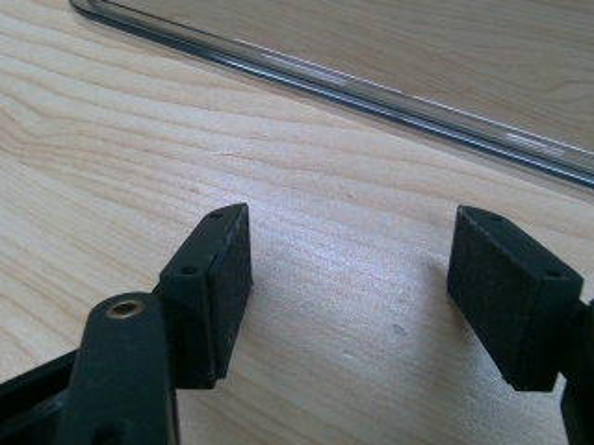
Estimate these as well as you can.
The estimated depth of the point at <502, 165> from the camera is 121 millimeters.
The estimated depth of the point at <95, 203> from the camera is 122 millimeters.
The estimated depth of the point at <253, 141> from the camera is 130 millimeters.
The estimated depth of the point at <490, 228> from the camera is 80 millimeters.
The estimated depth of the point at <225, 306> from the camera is 73 millimeters.
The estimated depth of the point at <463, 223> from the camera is 86 millimeters.
